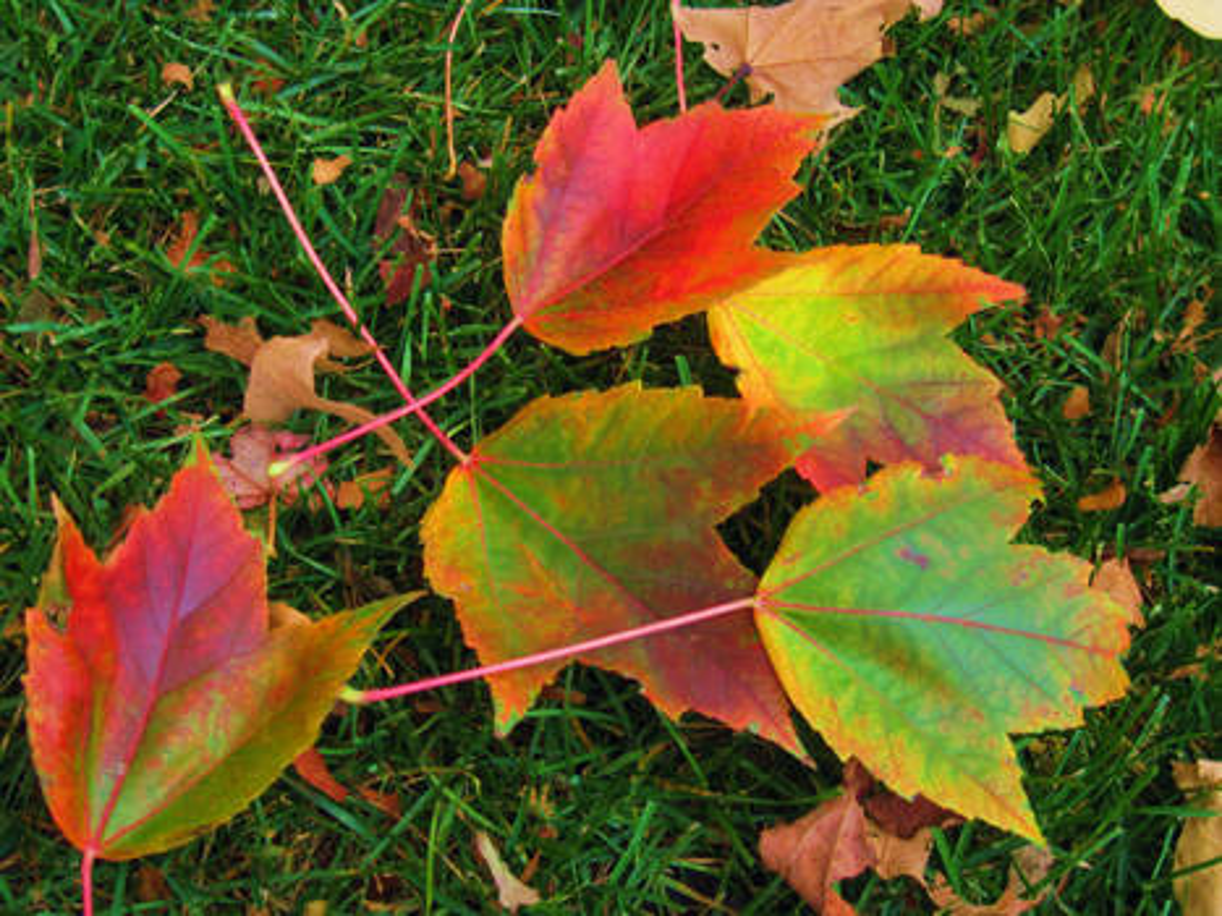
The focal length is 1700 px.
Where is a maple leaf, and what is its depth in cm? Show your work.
Position in the image: (174, 673)
Edges: (90, 857), (236, 511)
Size in the image = √((236 - 90)² + (857 - 511)²) = 376 px
Physical size ≈ 6.4 cm
Depth = focal length × physical size / size in the image = 1700 × 6.4 / 376 = 28.9 cm
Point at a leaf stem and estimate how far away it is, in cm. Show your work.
Position in the image: (556, 655)
Edges: (346, 697), (754, 603)
Size in the image = √((754 - 346)² + (697 - 603)²) = 419 px
Physical size ≈ 7.5 cm
Depth = focal length × physical size / size in the image = 1700 × 7.5 / 419 = 30.4 cm
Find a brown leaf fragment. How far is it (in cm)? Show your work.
Position in the image: (296, 388)
Edges: (252, 362), (409, 454)
Size in the image = √((409 - 252)² + (454 - 362)²) = 182 px
Physical size ≈ 3.4 cm
Depth = focal length × physical size / size in the image = 1700 × 3.4 / 182 = 31.8 cm
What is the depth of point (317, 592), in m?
0.339
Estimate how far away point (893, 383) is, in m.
0.325
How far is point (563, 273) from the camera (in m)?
0.317
